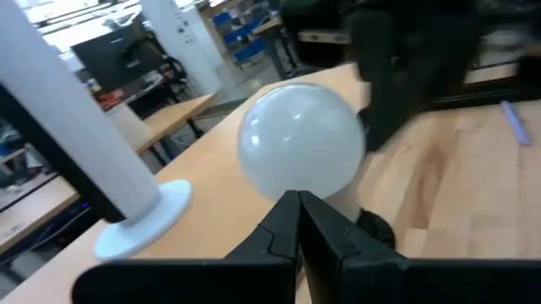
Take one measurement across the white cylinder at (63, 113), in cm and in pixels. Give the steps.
Real size ≈ 11.8 cm
Opposite edges: (44, 129), (88, 94)
Size in the image = √((88 − 44)² + (129 − 94)²) = 56 px
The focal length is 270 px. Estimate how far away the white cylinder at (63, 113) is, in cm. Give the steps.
Depth = focal length × real size ÷ size in the image = 270 × 11.8 ÷ 56 = 56.9 cm
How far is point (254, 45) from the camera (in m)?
5.261
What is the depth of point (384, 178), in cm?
49.0
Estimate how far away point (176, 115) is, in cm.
170.3
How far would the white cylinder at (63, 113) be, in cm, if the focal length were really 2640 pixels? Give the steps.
Depth = focal length × real size ÷ size in the image = 2640 × 11.8 ÷ 56 = 556.3 cm
